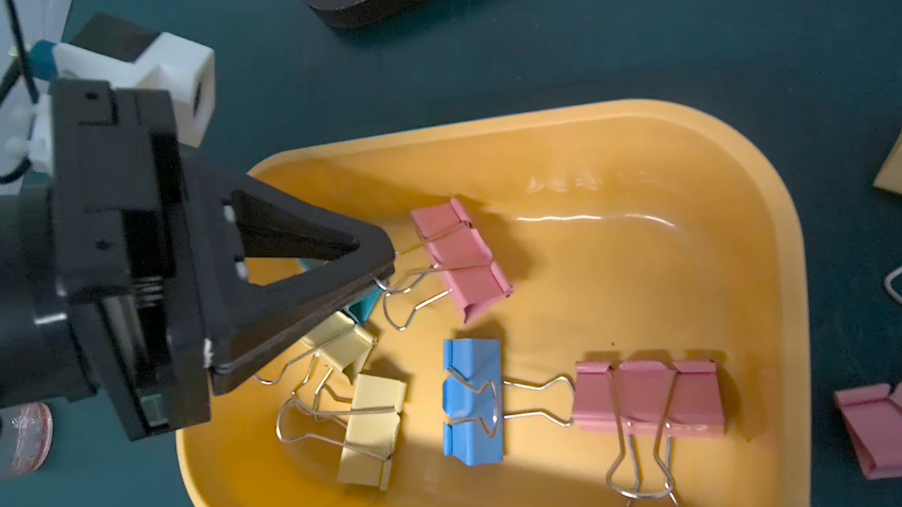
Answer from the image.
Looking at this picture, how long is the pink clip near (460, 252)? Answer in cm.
5.4
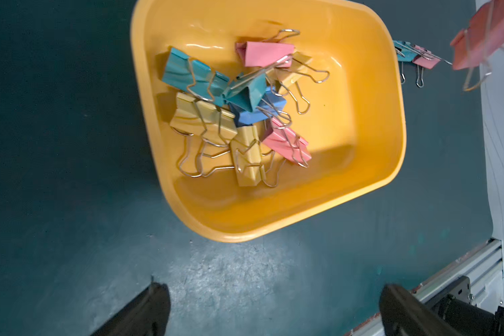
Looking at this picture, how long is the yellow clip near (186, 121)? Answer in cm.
4.8
